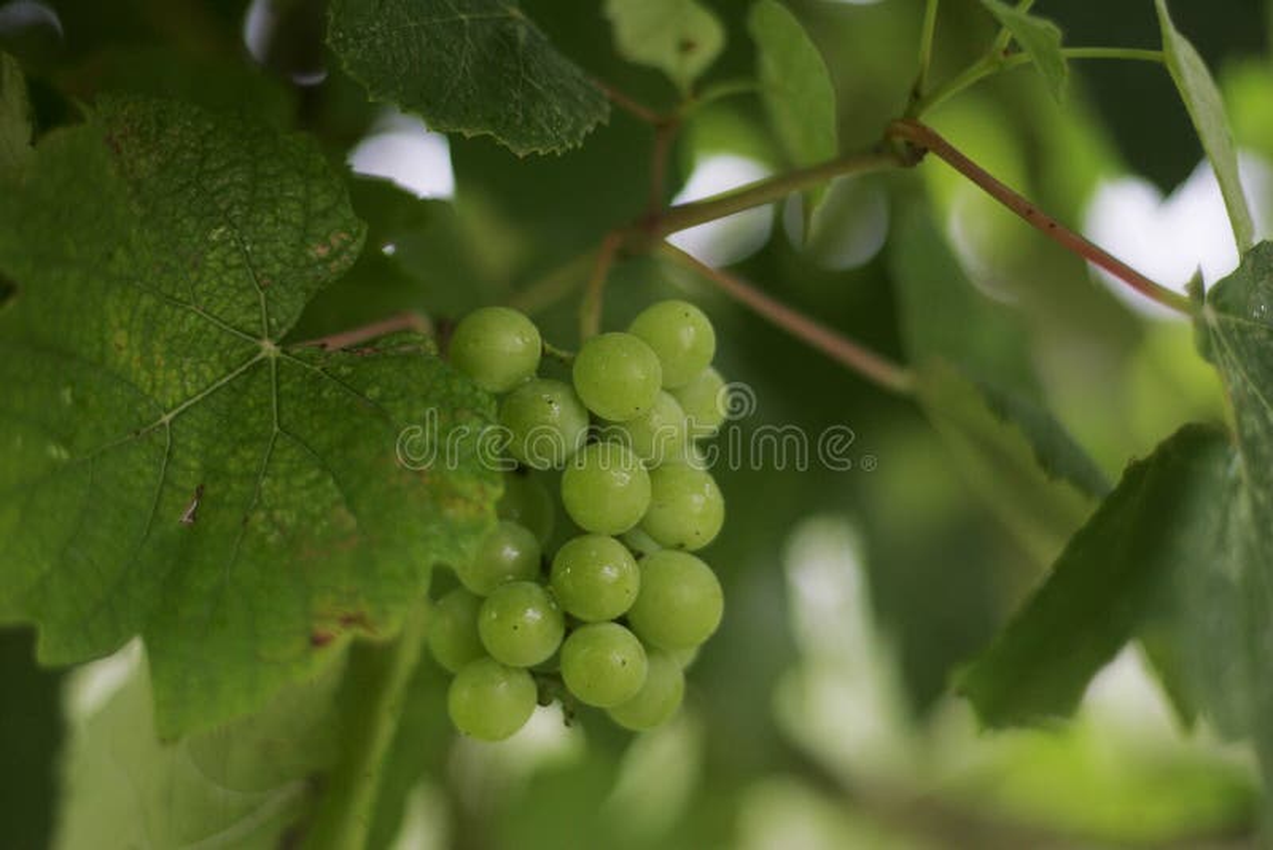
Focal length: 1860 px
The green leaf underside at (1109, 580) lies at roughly 12.8 in from the camera.
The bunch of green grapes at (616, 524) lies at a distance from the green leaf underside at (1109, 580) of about 3.6 in.
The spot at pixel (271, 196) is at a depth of 11.4 in.
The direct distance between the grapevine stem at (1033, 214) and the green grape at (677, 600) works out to 3.3 in.
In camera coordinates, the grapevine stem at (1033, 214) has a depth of 11.5 in.
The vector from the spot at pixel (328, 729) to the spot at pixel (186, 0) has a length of 7.2 in.
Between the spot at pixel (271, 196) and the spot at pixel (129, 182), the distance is 0.8 in.
